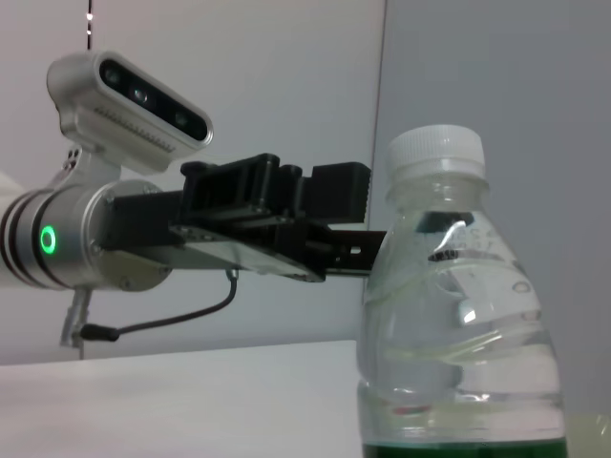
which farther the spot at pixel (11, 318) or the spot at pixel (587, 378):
the spot at pixel (11, 318)
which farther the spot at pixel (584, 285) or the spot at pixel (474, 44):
the spot at pixel (474, 44)
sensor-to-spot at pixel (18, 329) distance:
65.9 centimeters
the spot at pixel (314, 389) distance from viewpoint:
63.9 centimeters
